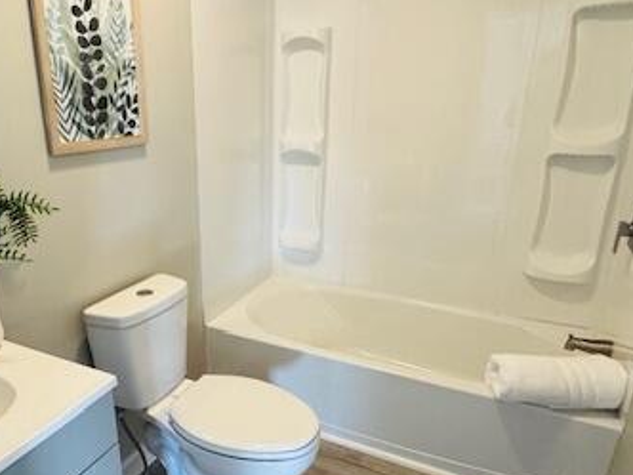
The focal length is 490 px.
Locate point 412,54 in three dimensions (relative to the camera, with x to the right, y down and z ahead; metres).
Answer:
(0.38, -0.78, 2.27)

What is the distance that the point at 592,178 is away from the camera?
2161 millimetres

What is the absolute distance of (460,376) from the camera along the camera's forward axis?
2394mm

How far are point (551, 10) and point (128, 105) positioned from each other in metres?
1.60

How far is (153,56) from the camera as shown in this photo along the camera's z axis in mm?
1603

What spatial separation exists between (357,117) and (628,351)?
4.49 feet

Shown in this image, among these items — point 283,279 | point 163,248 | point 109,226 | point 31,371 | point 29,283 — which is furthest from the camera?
point 283,279

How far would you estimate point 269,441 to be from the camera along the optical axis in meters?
1.36

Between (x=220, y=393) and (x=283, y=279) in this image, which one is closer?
(x=220, y=393)

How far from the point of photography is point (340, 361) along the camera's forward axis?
78.3 inches

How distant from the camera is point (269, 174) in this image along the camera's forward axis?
2558 mm

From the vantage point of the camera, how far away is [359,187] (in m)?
2.48

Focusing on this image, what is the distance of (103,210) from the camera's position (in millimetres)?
1459

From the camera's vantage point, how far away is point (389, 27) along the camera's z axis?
2273mm

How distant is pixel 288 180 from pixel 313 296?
616 mm

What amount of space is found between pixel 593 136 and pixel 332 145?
1.01m

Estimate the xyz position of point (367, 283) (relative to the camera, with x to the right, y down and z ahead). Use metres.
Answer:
(0.22, 0.23, 2.57)

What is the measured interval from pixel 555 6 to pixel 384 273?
1.25m

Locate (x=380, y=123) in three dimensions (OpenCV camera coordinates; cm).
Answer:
(26, -52, 238)

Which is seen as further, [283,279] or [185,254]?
[283,279]

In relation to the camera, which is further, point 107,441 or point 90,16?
point 90,16

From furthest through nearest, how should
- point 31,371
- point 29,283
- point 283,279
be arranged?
1. point 283,279
2. point 29,283
3. point 31,371

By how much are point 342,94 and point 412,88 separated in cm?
31
